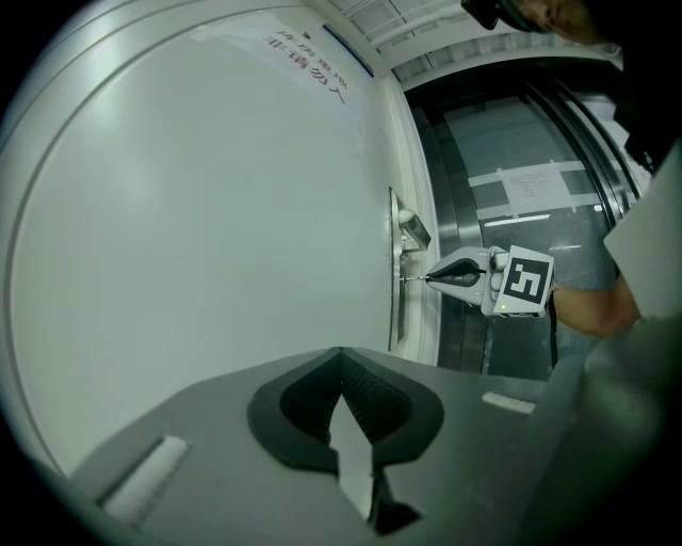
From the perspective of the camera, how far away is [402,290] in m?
0.30

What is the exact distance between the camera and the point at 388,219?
0.984ft

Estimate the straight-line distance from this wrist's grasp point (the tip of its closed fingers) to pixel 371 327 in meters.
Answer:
0.13

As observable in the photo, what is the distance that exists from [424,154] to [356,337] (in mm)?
919

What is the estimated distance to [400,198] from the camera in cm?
35.3

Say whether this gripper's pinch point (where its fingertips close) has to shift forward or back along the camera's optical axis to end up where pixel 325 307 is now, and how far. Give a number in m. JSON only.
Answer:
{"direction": "forward", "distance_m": 0.059}

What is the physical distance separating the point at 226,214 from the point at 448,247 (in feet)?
2.27

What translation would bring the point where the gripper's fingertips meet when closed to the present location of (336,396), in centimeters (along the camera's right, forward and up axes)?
(-1.2, -1.5, -3.4)

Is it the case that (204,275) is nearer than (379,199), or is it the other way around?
(204,275)

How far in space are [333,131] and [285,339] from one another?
10.84 inches

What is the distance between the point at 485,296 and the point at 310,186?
28.3 centimetres

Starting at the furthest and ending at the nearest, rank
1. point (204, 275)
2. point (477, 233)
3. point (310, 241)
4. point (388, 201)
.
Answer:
1. point (477, 233)
2. point (388, 201)
3. point (310, 241)
4. point (204, 275)

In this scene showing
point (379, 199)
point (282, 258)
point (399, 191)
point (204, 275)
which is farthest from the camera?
point (399, 191)

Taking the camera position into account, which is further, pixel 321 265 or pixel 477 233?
pixel 477 233

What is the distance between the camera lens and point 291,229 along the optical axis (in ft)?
0.47

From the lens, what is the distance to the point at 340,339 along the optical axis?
0.18 meters

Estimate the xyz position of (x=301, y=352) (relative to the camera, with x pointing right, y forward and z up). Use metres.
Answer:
(-0.039, 0.142, -0.079)

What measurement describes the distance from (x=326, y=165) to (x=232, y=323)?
198 mm

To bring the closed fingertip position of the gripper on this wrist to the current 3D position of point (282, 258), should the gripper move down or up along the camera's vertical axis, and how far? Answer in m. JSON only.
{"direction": "up", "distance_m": 0.064}

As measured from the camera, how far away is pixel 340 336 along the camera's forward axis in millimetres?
182

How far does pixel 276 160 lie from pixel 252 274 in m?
0.11

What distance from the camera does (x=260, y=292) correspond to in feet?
0.39

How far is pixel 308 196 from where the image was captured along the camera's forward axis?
0.16 meters

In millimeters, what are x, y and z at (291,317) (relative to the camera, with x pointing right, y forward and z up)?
(-45, 138, -42)

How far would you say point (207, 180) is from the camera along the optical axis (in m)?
0.09

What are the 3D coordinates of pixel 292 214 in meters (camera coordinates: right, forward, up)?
(-0.047, 0.144, 0.052)

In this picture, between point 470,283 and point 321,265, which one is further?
point 470,283
